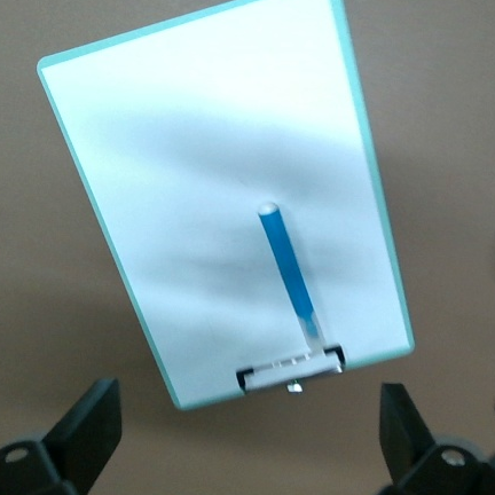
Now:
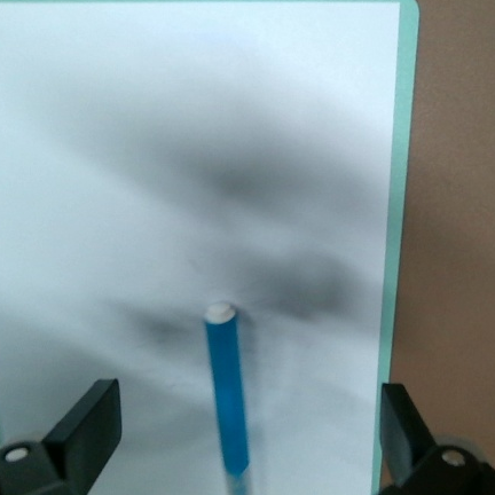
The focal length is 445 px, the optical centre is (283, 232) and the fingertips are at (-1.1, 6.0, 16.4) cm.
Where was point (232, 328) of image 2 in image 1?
[278, 216]
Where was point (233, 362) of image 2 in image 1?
[284, 238]
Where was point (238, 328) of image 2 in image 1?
[282, 216]
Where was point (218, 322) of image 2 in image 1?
[267, 213]
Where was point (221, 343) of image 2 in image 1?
[273, 226]
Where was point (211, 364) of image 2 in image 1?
[270, 244]
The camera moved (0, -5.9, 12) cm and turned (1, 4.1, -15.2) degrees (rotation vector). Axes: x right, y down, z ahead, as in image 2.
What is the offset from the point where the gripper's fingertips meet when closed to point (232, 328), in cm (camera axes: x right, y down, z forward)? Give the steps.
Same point in image 1: (278, 216)
Lens distortion: small
Without the rotation = (278, 216) rotated by (-1, -4.1, 15.2) degrees = (250, 219)
Parallax in y = 219 - 328 = -109 px
Pixels from centre = 219 - 232 = -13 px
Depth = (focal length * move down - pixels from centre * move ahead) / parallax = (445 * (-5.9) - (-13) * 12) / (-109) = (-2625.5 - (-156)) / (-109) = -2469.5 / (-109) = 22.7 cm
Right of the camera = (x - centre x) * depth / focal length = (232 - 283) * 22.7 / 445 = -2.6 cm
Down from the camera = (y - centre y) * depth / focal length = (328 - 232) * 22.7 / 445 = 4.9 cm
From the fingertips = (right, down, depth) - fingertips = (-2.6, 4.9, 22.7) - (-1.1, 6.0, 16.4) = (-1.5, -1.1, 6.3) cm
Between the fingers? no
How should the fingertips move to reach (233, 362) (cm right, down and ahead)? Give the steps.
Same point in image 1: (284, 238)
Lens distortion: small
Without the rotation = (284, 238) rotated by (-1, -4.1, 15.2) degrees = (250, 242)
Parallax in y = 242 - 362 = -120 px
Pixels from centre = 242 - 232 = 10 px
Depth = (focal length * move down - pixels from centre * move ahead) / parallax = (445 * (-5.9) - 10 * 12) / (-120) = (-2625.5 - 120) / (-120) = -2745.5 / (-120) = 22.9 cm
Right of the camera = (x - centre x) * depth / focal length = (233 - 283) * 22.9 / 445 = -2.6 cm
Down from the camera = (y - centre y) * depth / focal length = (362 - 232) * 22.9 / 445 = 6.7 cm
From the fingertips = (right, down, depth) - fingertips = (-2.6, 6.7, 22.9) - (-1.1, 6.0, 16.4) = (-1.5, 0.7, 6.5) cm
Between the fingers? no
